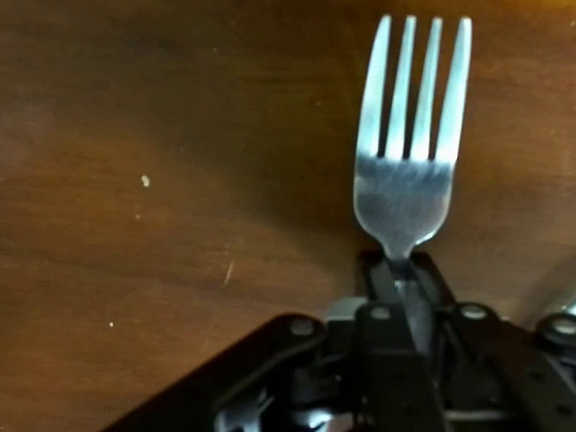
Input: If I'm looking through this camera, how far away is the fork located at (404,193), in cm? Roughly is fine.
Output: 16 cm
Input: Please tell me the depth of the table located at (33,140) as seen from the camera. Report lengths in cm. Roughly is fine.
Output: 18 cm
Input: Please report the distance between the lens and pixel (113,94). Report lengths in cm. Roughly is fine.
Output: 17 cm
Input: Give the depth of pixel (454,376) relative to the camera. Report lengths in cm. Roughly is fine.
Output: 12 cm
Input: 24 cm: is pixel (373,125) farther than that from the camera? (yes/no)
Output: No
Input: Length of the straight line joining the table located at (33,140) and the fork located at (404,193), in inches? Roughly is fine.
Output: 5 in
